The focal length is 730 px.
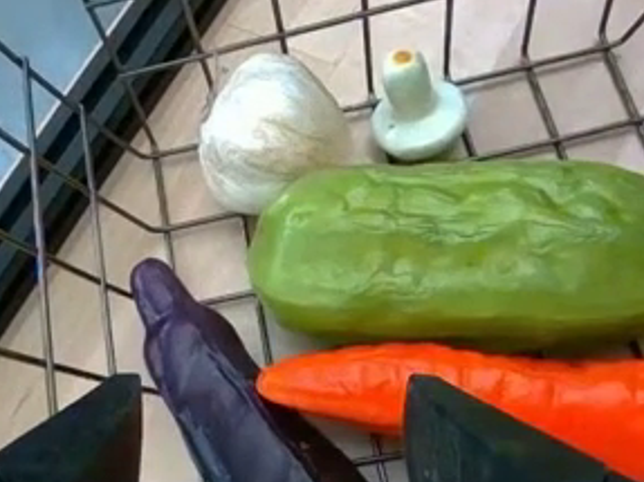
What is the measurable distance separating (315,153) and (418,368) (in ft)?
0.218

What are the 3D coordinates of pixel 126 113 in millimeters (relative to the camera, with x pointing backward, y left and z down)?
(-253, 70, -46)

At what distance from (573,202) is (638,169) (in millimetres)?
63

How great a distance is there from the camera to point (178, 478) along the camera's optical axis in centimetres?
20.9

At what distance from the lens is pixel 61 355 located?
0.739 feet

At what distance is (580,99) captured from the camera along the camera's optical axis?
0.803 feet

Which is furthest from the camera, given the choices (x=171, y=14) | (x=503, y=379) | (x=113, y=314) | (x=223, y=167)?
(x=171, y=14)

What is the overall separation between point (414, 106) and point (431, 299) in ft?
0.231

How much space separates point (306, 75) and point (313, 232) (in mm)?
53

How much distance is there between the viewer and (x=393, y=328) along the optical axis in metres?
0.184

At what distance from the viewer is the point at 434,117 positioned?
0.748 feet

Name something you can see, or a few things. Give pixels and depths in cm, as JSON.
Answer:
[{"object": "purple eggplant", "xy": [277, 460], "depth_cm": 17.5}, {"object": "small mushroom", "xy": [418, 102], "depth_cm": 22.3}, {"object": "pale green vegetable", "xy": [501, 258], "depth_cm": 17.9}, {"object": "carrot", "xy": [613, 424], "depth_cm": 17.3}]

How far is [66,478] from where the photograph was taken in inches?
2.63

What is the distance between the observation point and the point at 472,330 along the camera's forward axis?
18.2cm

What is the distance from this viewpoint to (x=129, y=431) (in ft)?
0.283

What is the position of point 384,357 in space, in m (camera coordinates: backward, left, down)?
(-0.184, -0.015, 0.029)

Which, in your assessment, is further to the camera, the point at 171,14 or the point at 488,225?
the point at 171,14

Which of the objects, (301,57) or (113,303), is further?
(301,57)
